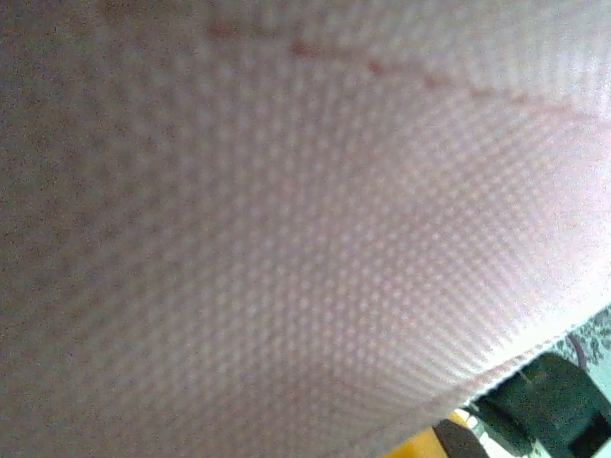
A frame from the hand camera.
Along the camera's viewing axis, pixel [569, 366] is 0.325 m out.
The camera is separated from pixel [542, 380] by 0.321 m.
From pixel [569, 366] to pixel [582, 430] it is 0.048 m.
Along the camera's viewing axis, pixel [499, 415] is 0.336 m out.
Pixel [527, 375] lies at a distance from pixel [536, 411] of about 0.029 m.
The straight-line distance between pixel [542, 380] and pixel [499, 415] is 0.048 m.
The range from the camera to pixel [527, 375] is 0.330 m.
